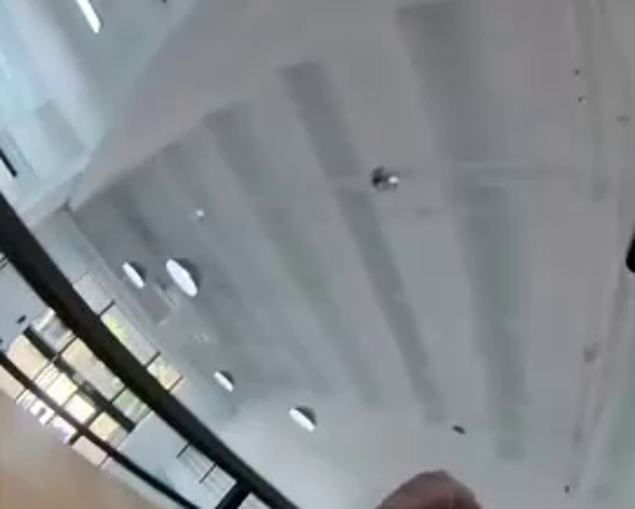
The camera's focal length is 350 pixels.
How far would I have to move to get from the spot at pixel (451, 292) to the spot at pixel (319, 280) in a straight line in cm? Answer: Looks like 227 cm.
How far would I have to move to get from the spot at pixel (544, 233) to the spot at pixel (415, 80) in a straight line in cm? Answer: Looks like 170 cm.
How far would I have to move to get from the spot at pixel (249, 198) to the spot at pixel (305, 71) in a straight line in cm? Answer: Looks like 226 cm.
the depth at the spot at pixel (319, 280) in cm? Answer: Close to 567 cm.
What depth does the camera see the spot at pixel (544, 233) at in cm? Answer: Around 280 cm.
How far is the spot at pixel (528, 240) from me, looking through this camera in cm? Answer: It's roughly 295 cm from the lens.
